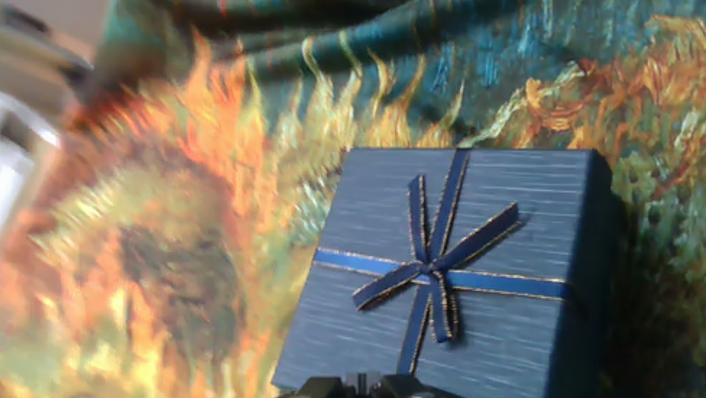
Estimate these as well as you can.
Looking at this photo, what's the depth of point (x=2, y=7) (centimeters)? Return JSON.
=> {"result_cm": 165}
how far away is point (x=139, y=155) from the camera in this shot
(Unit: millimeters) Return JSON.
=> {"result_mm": 641}
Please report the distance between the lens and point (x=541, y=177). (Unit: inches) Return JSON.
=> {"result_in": 13}
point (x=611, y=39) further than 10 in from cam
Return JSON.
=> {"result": true}
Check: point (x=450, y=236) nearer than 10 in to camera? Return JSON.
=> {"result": false}
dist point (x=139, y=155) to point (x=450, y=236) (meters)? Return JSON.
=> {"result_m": 0.40}
